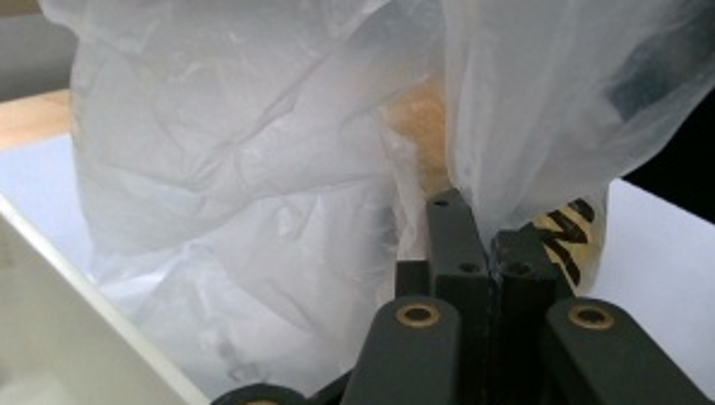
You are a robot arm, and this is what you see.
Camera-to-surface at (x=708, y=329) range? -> roughly 282 millimetres
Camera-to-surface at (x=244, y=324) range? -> roughly 251 millimetres
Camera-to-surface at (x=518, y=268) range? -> roughly 87 millimetres
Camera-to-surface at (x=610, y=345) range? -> roughly 64 millimetres
